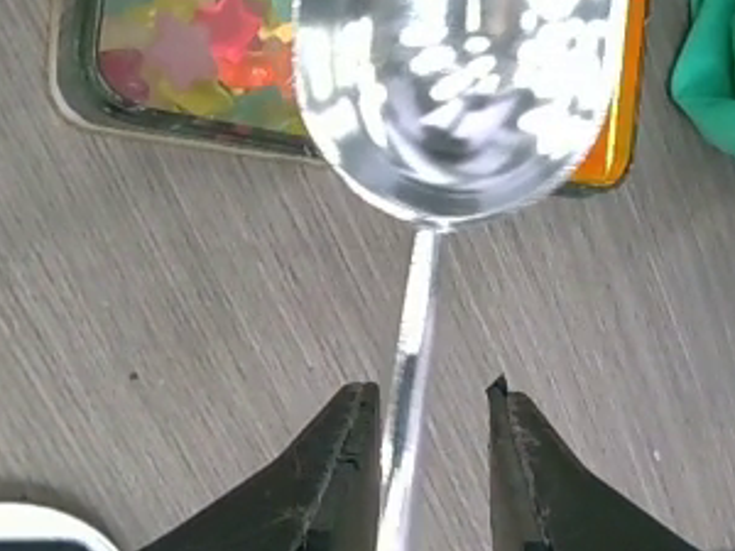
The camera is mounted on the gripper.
Question: Which of pixel column 42, row 128 or pixel column 322, row 464 is the shorter distance from the camera?
Answer: Looks like pixel column 322, row 464.

Question: Which of pixel column 155, row 468 or pixel column 452, row 319 is the shorter distance from the camera?
Answer: Looks like pixel column 155, row 468.

Question: Which of pixel column 498, row 74 or pixel column 635, row 466 is the shorter distance from the camera?
Answer: Looks like pixel column 498, row 74.

Question: Range to pixel column 246, row 542? Round it.
Answer: Maybe 9 cm.

Question: Say how far pixel column 498, row 74 is from pixel column 246, row 542. Round it.
Answer: Estimated: 10 cm.

